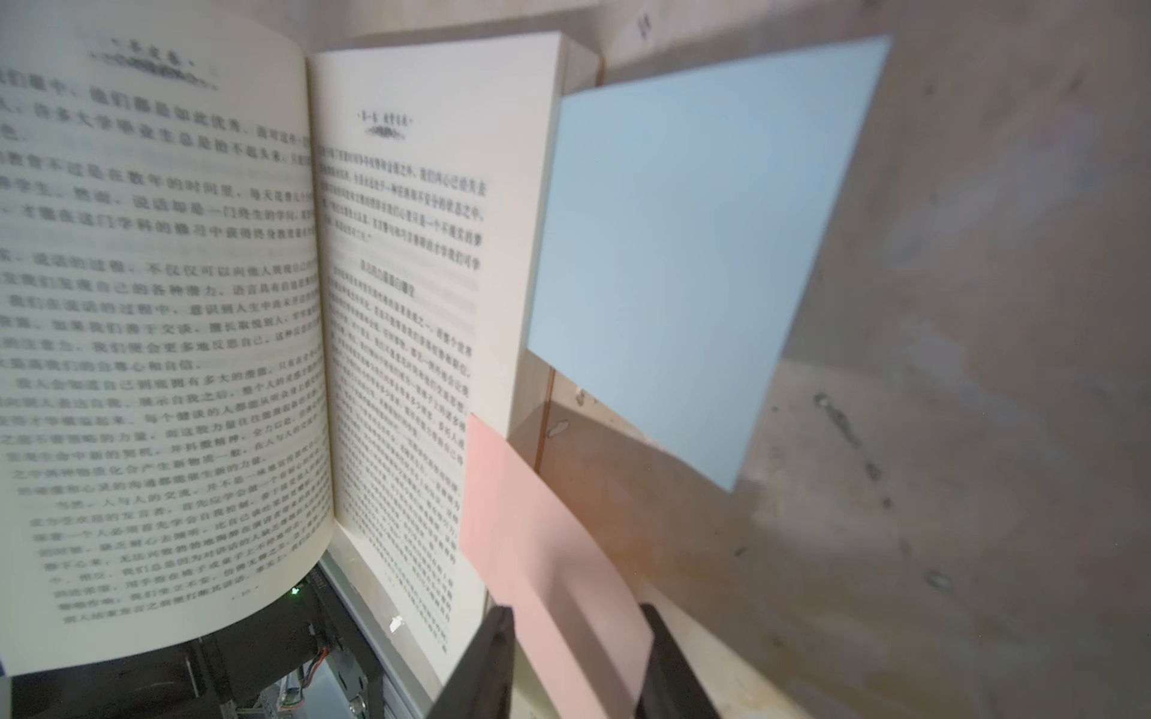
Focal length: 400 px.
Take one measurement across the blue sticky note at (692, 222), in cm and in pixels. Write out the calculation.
Physical size ~ 5.2 cm
Opposite edges: (552, 173), (811, 265)
Apparent size = sqrt((811 - 552)**2 + (265 - 173)**2) = 275 px
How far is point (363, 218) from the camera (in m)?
0.130
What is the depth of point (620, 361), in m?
0.086
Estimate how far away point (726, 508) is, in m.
0.086
